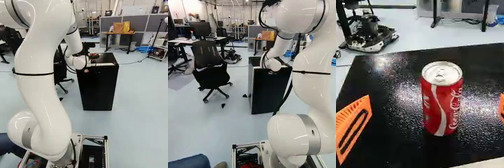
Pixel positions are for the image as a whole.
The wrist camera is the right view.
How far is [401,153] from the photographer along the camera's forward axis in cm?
24.5

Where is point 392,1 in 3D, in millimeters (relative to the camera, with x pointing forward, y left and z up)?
(4417, 758, 2283)

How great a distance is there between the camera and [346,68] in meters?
1.899

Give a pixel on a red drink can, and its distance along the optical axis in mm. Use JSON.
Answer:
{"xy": [443, 102], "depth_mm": 214}

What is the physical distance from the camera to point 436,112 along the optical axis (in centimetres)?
22.6

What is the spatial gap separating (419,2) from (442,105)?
3.357m

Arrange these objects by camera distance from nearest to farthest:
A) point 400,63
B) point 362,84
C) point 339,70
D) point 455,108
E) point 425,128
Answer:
point 455,108 → point 425,128 → point 362,84 → point 400,63 → point 339,70

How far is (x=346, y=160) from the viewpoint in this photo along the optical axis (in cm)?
24.3

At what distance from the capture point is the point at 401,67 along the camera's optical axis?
1.362 ft

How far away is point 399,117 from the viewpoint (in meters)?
0.293

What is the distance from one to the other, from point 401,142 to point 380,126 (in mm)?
47

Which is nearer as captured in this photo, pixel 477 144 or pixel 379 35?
pixel 477 144

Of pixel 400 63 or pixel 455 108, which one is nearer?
pixel 455 108

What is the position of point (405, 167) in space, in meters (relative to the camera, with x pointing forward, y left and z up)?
(0.230, 0.017, -0.107)

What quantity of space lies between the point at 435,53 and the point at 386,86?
0.596ft

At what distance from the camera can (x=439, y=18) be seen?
10.216 ft

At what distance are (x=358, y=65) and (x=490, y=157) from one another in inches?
13.91

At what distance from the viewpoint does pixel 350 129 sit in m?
0.154
